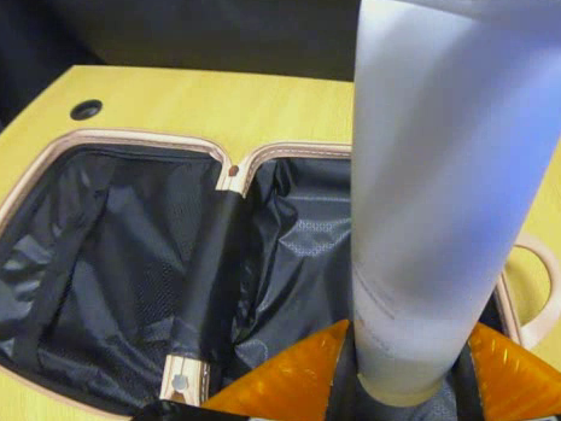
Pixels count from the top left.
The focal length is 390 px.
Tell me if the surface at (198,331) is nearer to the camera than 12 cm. No
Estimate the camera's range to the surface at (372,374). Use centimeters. Estimated at 12.4 cm.
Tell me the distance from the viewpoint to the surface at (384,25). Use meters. It's about 0.054 m away.
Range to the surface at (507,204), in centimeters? It's about 5.6 cm away.
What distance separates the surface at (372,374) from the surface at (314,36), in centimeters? It comes to 51.0 cm.
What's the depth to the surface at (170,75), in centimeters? It's about 58.5 cm away.
